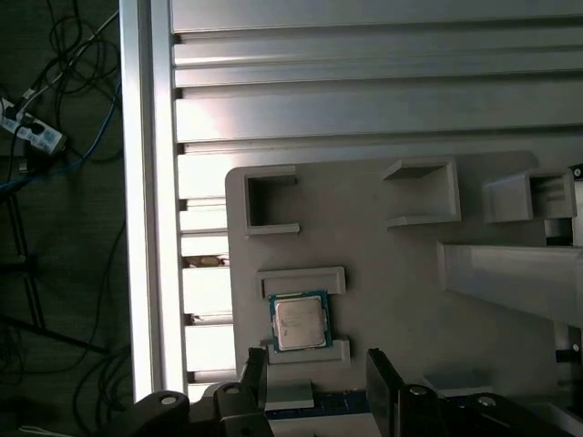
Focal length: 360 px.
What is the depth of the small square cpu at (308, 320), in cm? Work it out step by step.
Actual size ~ 3.7 cm
Opposite edges: (272, 324), (329, 318)
Size in the image = sqrt((329 - 272)**2 + (324 - 318)**2) = 57 px
Distance = focal length * actual size / size in the image = 360 * 3.7 / 57 = 23.4 cm
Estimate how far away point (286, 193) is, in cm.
24.6
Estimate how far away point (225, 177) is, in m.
0.249
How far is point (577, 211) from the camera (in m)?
0.246
